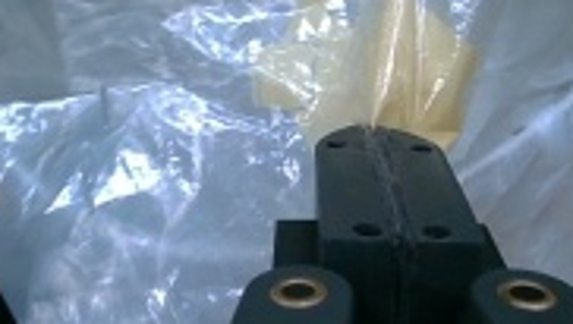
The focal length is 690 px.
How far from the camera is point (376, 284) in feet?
0.273

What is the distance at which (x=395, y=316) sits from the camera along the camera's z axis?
83 mm

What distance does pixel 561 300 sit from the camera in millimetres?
71

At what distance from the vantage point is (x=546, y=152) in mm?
153

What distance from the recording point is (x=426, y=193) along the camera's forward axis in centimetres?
9.5

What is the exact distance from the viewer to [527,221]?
0.164 m

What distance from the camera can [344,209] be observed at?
0.298 ft

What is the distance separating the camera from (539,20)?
250mm

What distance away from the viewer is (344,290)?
0.242ft
